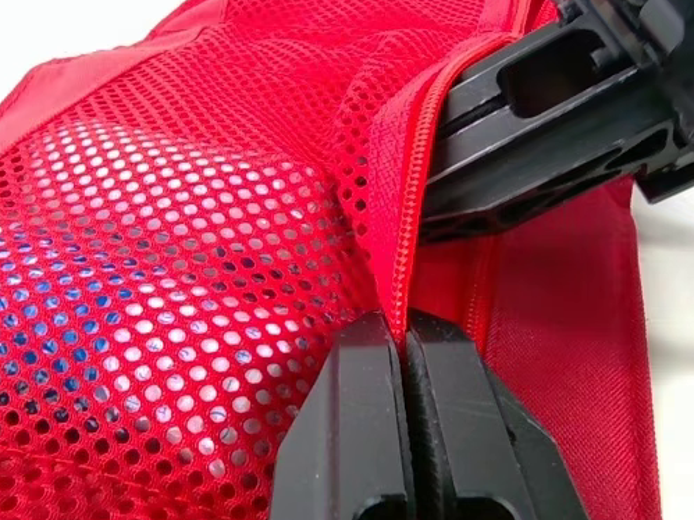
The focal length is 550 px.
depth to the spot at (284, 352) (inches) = 3.8
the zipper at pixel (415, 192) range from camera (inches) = 3.8
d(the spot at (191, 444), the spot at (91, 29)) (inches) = 7.9
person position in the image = no person in view
